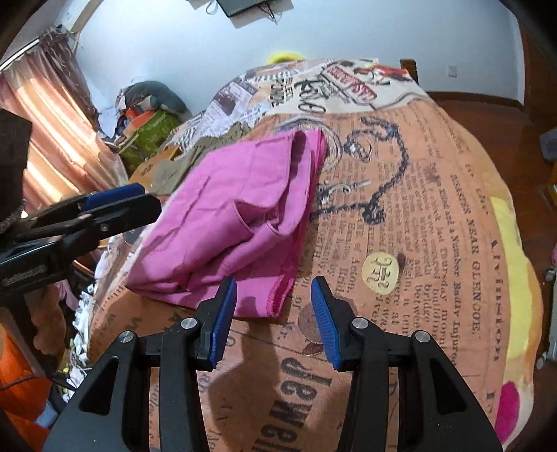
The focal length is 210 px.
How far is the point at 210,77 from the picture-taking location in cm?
130.5

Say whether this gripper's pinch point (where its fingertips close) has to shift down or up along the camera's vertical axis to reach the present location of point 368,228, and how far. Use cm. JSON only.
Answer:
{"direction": "up", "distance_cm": 3.9}

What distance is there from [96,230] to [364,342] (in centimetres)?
14.1

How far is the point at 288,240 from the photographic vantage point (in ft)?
0.56

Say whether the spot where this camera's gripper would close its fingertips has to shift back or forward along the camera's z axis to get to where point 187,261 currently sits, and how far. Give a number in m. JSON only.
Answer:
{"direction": "forward", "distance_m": 0.021}

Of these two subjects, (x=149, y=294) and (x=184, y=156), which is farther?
(x=184, y=156)

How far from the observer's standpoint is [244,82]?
2.082ft

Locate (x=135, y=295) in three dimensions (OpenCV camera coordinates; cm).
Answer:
(-14.5, 6.8, 18.8)

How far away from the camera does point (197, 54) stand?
1137mm

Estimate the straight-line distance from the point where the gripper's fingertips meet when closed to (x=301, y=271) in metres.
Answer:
0.04

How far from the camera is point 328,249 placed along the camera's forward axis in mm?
180

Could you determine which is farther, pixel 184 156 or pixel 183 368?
pixel 184 156

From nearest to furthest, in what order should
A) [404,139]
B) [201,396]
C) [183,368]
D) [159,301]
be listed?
[183,368] < [201,396] < [159,301] < [404,139]

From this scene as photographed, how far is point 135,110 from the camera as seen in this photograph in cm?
130.8

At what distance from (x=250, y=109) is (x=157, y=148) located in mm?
1203

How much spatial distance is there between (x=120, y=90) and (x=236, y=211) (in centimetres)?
200.1

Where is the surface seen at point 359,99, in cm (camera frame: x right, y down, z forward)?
(17.9, -26.9, 35.7)

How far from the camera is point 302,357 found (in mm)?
111

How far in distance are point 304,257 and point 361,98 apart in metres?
0.39

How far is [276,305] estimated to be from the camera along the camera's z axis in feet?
0.43

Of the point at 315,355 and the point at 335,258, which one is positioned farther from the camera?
the point at 335,258

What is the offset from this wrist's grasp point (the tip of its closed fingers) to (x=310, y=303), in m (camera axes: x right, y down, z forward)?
(0.025, 0.013, 0.011)

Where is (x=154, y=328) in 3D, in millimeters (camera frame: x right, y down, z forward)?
(-96, 80, 144)

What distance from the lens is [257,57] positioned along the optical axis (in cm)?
115.2

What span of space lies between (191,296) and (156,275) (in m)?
0.04

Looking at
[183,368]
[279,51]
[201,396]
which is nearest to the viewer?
[183,368]
